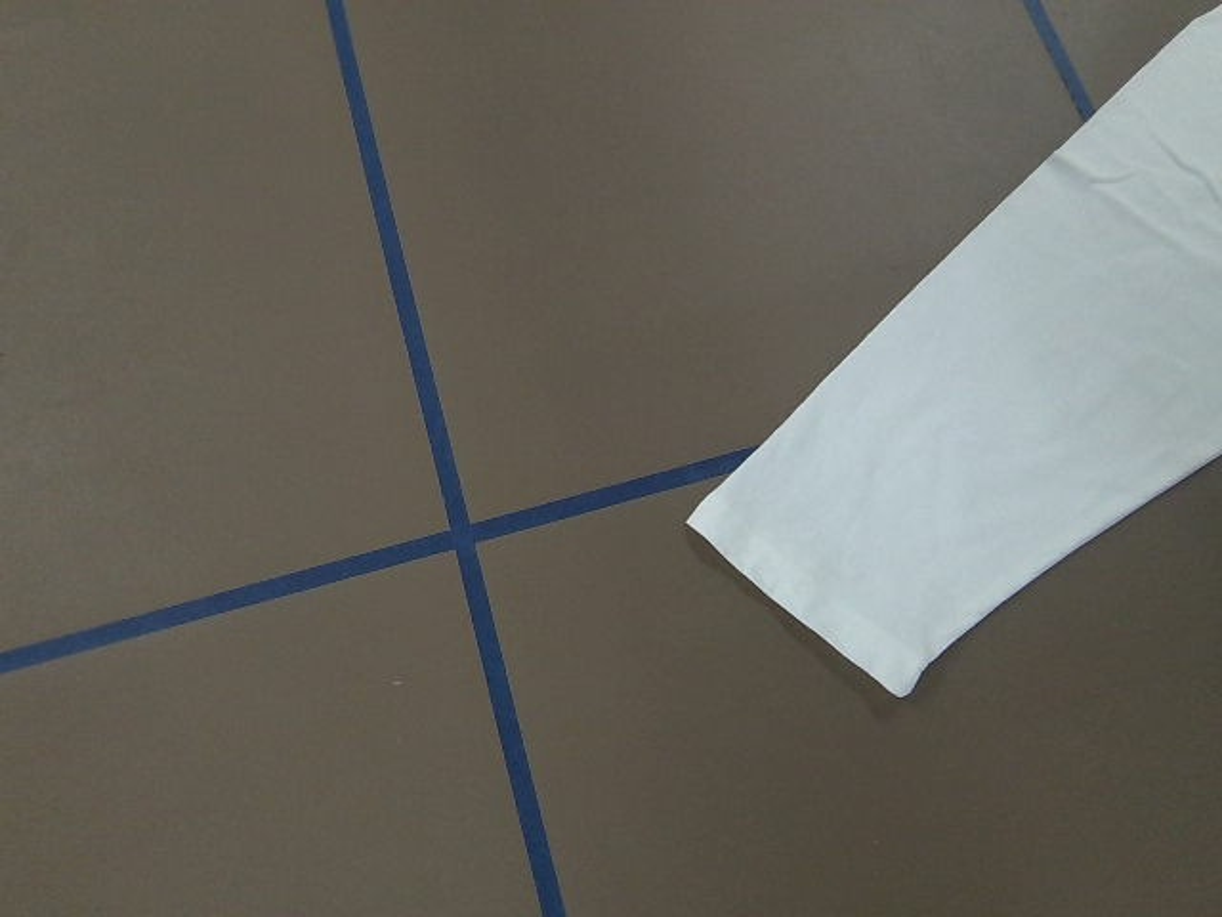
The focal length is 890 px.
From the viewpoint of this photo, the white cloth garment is 464mm away.
